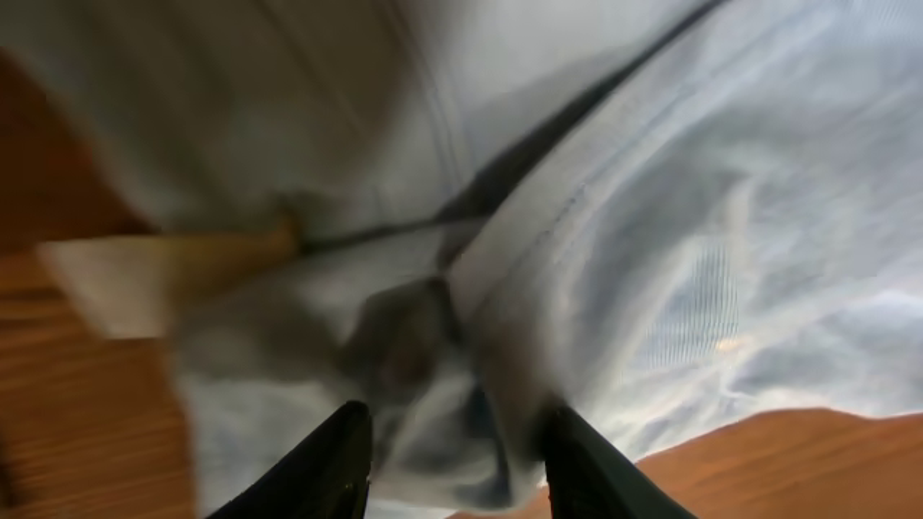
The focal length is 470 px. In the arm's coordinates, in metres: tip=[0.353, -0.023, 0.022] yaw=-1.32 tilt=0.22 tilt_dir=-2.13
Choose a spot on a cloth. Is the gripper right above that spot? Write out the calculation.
Cloth: at (678, 290)
Going straight down, the gripper lands at: (444, 341)
Error right in the picture ≈ 0.061 m
Error up in the picture ≈ 0.007 m
Picture right, in the arm's axes = (cos(yaw), sin(yaw)) = (cos(-1.32), sin(-1.32)) = (0.248, -0.969)
Picture up, in the arm's axes = (-sin(yaw), cos(yaw)) = (0.969, 0.248)
Move = error right · picture right + error up · picture up = 0.061 · (0.248, -0.969) + 0.007 · (0.969, 0.248) = (0.022, -0.057) m
Target = tip + move = (0.353, -0.023) + (0.022, -0.057) = (0.375, -0.080) m
Length of the move = √(0.022² + (-0.057)²) = 0.061 m
Lined up (within 0.02 m)? 0.061 ≥ 0.02, so no
